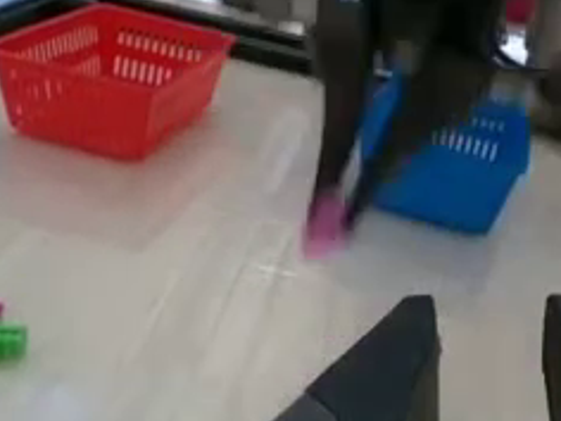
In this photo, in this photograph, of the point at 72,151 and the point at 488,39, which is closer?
the point at 488,39

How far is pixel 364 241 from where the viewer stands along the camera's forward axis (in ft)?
1.60

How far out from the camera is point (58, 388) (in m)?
0.34

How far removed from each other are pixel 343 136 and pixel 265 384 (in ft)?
0.39

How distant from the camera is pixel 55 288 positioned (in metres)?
0.40

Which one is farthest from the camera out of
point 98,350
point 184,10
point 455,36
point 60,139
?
point 184,10

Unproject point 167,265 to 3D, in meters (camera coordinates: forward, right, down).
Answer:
(0.437, -0.059, 0.030)

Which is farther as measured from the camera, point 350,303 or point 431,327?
point 350,303

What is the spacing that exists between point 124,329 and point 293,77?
1.388 feet

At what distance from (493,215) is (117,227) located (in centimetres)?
23.4

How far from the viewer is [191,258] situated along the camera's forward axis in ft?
1.46

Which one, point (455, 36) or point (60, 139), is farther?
point (60, 139)

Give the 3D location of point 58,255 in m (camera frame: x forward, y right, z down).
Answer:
(0.431, -0.114, 0.024)

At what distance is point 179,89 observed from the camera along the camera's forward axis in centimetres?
55.1

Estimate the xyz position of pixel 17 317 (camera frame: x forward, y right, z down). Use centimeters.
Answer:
(37.9, -11.7, 4.9)

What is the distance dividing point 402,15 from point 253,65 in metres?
0.47

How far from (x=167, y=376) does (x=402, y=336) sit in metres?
0.28

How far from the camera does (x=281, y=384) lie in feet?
1.18

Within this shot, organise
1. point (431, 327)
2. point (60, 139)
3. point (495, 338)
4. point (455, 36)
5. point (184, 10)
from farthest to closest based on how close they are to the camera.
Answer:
point (184, 10) > point (60, 139) > point (495, 338) > point (455, 36) > point (431, 327)

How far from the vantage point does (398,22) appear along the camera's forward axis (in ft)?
1.04

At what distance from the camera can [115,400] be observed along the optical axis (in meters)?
0.34

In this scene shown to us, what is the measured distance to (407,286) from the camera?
1.471 feet

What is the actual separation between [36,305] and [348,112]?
17.9cm
